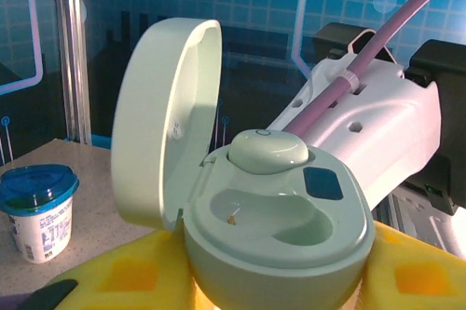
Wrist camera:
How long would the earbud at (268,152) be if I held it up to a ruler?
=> It's 20 millimeters long.
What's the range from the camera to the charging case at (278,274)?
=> The charging case at (278,274) sits about 68 millimeters away.
